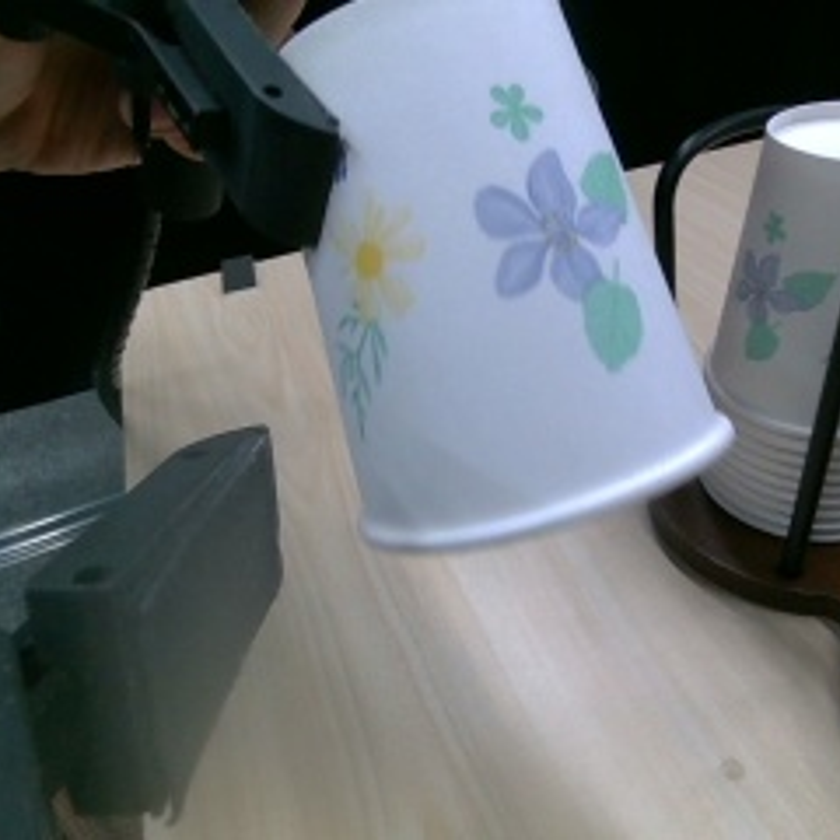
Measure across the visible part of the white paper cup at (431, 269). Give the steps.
Actual size ≈ 5.3 cm
Edge pixels: (317, 293), (643, 226)
Size in the image = √((643 − 317)² + (293 − 226)²) = 333 px
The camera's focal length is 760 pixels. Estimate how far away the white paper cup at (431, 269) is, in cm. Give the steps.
Distance from the camera = focal length × actual size / size in the image = 760 × 5.3 / 333 = 12.1 cm
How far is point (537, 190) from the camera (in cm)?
11.1
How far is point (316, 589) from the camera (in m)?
0.266
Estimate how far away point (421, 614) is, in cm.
25.4
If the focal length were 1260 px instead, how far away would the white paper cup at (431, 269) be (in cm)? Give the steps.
Distance from the camera = focal length × actual size / size in the image = 1260 × 5.3 / 333 = 20.1 cm
